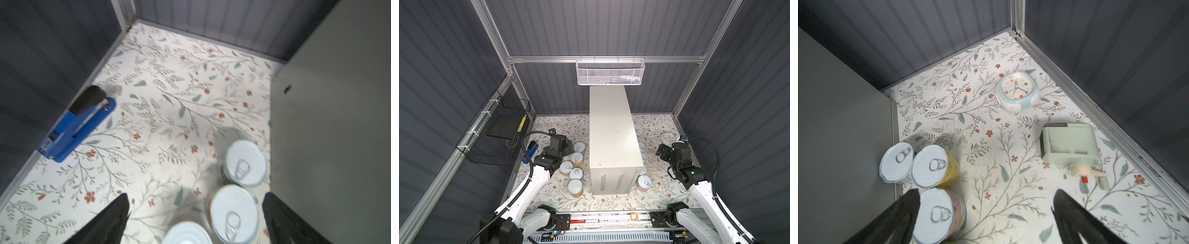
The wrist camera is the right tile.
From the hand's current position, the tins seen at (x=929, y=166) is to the left.
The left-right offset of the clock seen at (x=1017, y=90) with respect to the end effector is 7.9 cm right.
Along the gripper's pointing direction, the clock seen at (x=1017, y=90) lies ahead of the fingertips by 26.8 cm.
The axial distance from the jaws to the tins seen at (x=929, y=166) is 13.1 cm.
